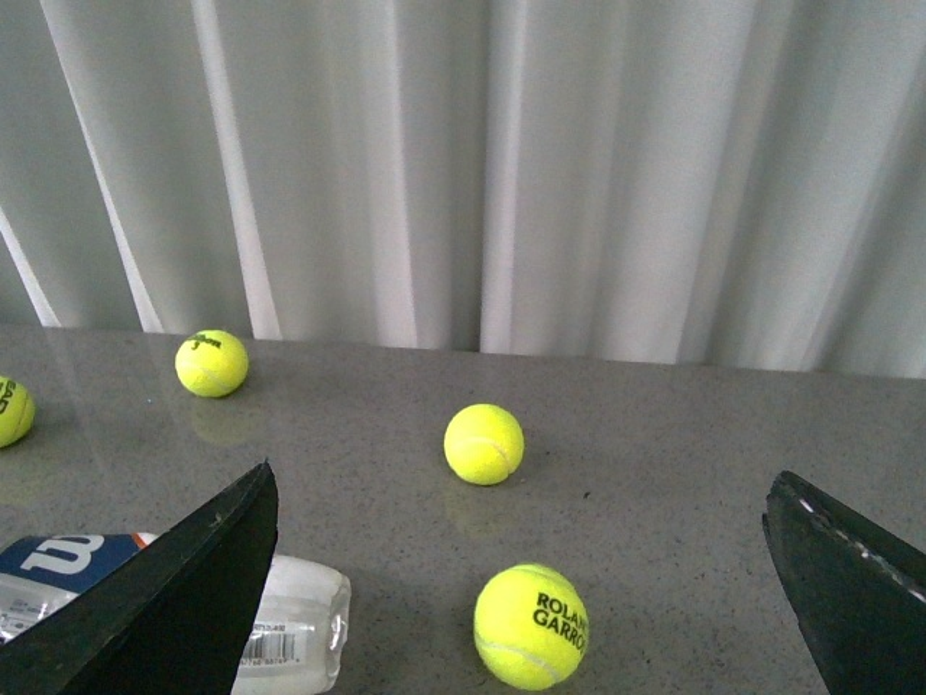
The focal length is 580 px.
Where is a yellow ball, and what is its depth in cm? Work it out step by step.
Position in the image: (531, 618)
Endpoints: (477, 651), (581, 604)
Size in pixels = sqrt((581 - 477)^2 + (651 - 604)^2) = 114 px
Physical size: about 6.6 cm
Distance = focal length * physical size / size in pixels = 580 * 6.6 / 114 = 33.6 cm
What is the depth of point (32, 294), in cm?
70.4
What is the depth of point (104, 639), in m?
0.06
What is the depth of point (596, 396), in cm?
61.9
